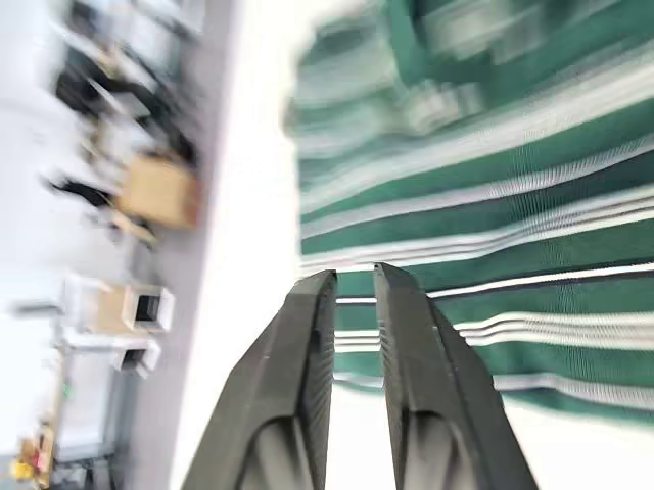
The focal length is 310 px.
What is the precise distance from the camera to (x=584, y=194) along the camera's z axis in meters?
0.134

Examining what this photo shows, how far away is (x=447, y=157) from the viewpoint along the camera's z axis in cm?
18.0

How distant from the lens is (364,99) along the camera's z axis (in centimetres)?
23.5

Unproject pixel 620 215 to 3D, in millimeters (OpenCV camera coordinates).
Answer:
(114, -18, 124)

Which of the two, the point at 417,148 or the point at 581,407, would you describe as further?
the point at 417,148

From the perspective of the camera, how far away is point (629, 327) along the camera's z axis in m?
0.119

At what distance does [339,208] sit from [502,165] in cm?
11.4

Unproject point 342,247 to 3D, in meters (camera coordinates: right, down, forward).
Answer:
(0.004, -0.011, 0.230)

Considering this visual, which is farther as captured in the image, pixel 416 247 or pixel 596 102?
pixel 416 247

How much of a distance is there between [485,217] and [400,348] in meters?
0.127

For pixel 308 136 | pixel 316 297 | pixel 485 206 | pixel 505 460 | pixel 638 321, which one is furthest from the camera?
pixel 308 136

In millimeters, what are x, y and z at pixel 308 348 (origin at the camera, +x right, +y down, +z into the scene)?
(-6, 17, 61)

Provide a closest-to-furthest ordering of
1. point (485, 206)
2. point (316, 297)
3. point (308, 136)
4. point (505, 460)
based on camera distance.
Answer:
point (505, 460)
point (316, 297)
point (485, 206)
point (308, 136)

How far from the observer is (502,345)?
0.147 meters

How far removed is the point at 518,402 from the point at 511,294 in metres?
0.049

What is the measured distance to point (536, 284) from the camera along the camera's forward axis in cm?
14.1

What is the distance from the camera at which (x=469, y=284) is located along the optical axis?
163mm

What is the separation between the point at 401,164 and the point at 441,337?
16.1 centimetres

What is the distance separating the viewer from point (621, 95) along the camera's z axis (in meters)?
0.130

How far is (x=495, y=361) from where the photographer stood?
148 mm

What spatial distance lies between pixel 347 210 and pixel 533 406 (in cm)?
16.0

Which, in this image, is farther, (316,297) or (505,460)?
(316,297)
